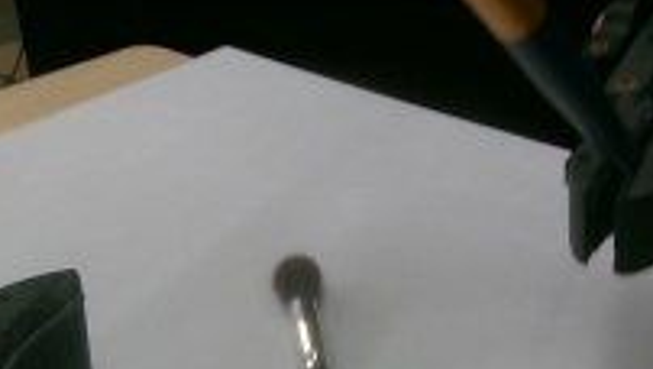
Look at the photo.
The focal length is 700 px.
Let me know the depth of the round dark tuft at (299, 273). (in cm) The round dark tuft at (299, 273) lies at roughly 34.4 centimeters from the camera.
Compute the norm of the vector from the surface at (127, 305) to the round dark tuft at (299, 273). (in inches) Measured in 3D, the distance from the surface at (127, 305) to the round dark tuft at (299, 273) is 3.3 inches.
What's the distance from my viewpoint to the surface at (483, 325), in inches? In camera coordinates, the surface at (483, 325) has a depth of 13.6 inches.
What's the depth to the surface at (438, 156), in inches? Along the camera's viewing axis, the surface at (438, 156) is 19.8 inches out.
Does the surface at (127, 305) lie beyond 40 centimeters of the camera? no
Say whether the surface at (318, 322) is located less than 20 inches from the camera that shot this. yes
